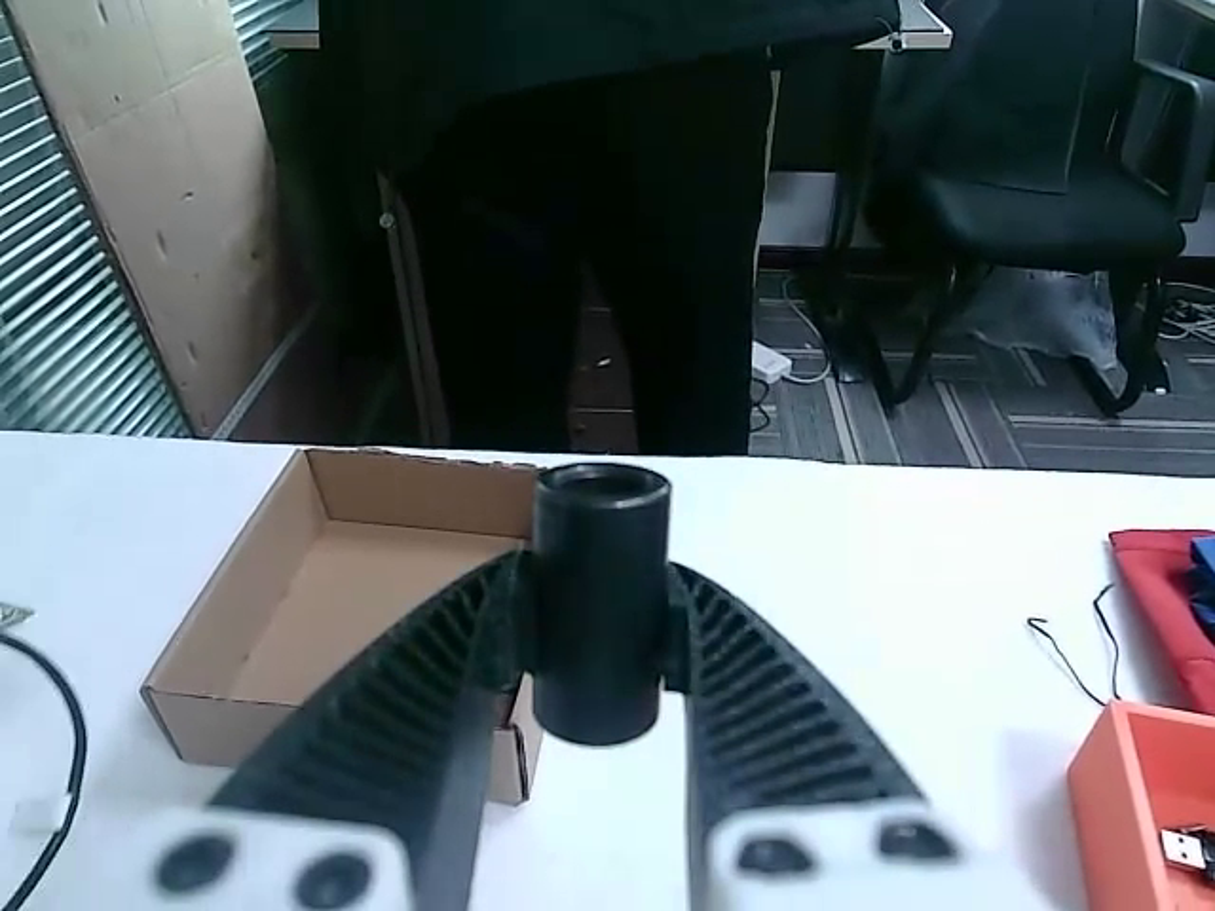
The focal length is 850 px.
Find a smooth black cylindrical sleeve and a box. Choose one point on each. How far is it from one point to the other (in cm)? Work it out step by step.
Smooth black cylindrical sleeve: at (593, 672), depth ≈ 12.4 cm
Box: at (355, 536), depth ≈ 45.8 cm
Offset across the image ≈ 14.0 cm
Depth offset = 45.8 − 12.4 = 33.4 cm
Total distance = √(offset across the image² + depth offset²) = √(14.0² + 33.4²) = 36.2 cm
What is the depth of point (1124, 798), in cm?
30.1
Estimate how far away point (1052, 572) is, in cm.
43.9
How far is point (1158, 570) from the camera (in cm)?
42.5
